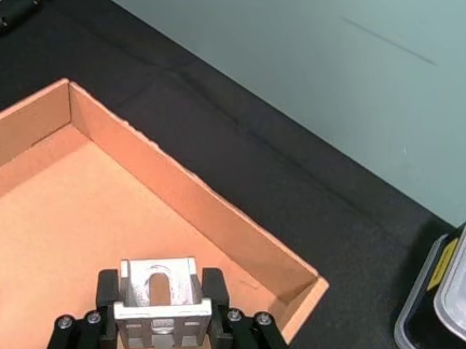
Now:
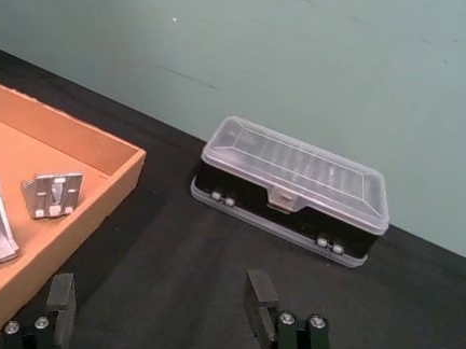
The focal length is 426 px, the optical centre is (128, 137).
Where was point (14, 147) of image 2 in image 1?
[121, 209]
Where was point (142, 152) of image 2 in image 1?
[325, 284]
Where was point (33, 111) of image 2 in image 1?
[154, 160]
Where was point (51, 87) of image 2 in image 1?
[185, 85]
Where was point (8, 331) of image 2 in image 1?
on the gripper
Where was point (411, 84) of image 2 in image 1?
out of view
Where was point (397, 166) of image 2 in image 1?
out of view
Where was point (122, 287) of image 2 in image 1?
out of view
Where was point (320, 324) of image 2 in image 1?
on the gripper
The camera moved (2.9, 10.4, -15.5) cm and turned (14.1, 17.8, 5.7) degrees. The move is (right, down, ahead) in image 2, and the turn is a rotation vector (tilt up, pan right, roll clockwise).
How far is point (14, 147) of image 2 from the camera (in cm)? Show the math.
In image 1: (121, 209)
Lens distortion: small
With the camera's turn undone = (121, 209) rotated by (-14.1, -17.8, -5.7) degrees = (-9, 340)
Shift in y = 340 - 147 = 193 px
Pixels from centre = 340 - 137 = 203 px
Depth = (focal length * move down - pixels from centre * move ahead) / shift = (426 * 10.4 - 203 * (-15.5)) / 193 = (4430.4 - (-3146.5)) / 193 = 7576.9 / 193 = 39.3 cm
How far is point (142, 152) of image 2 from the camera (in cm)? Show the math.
In image 1: (325, 284)
Lens distortion: small
With the camera's turn undone = (325, 284) rotated by (-14.1, -17.8, -5.7) degrees = (212, 378)
Shift in y = 378 - 152 = 226 px
Pixels from centre = 378 - 137 = 241 px
Depth = (focal length * move down - pixels from centre * move ahead) / shift = (426 * 10.4 - 241 * (-15.5)) / 226 = (4430.4 - (-3735.5)) / 226 = 8165.9 / 226 = 36.1 cm
